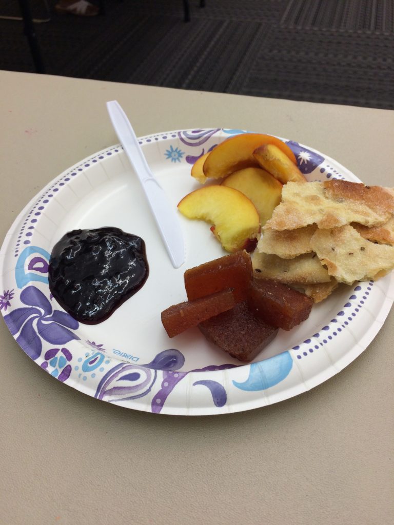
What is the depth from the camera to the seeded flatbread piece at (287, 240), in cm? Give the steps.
Edges: (257, 246), (310, 241)
Real span across the view ≈ 3.4 cm
Span in pixels = √((310 − 257)² + (246 − 241)²) = 53 px
Focal length ≈ 460 px
Depth = focal length × real span ÷ span in pixels = 460 × 3.4 ÷ 53 = 29.5 cm
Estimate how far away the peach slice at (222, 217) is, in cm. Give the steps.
Edges: (193, 191), (254, 240)
Real span across the view ≈ 5.7 cm
Span in pixels = √((254 − 193)² + (240 − 191)²) = 78 px
Depth = focal length × real span ÷ span in pixels = 460 × 5.7 ÷ 78 = 33.6 cm
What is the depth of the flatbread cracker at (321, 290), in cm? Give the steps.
Edges: (304, 292), (338, 284)
Real span across the view ≈ 2.1 cm
Span in pixels = √((338 − 304)² + (292 − 284)²) = 35 px
Depth = focal length × real span ÷ span in pixels = 460 × 2.1 ÷ 35 = 27.6 cm
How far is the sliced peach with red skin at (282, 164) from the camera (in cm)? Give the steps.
Edges: (259, 147), (301, 182)
Real span across the view ≈ 3.9 cm
Span in pixels = √((301 − 259)² + (182 − 147)²) = 55 px
Depth = focal length × real span ÷ span in pixels = 460 × 3.9 ÷ 55 = 32.6 cm
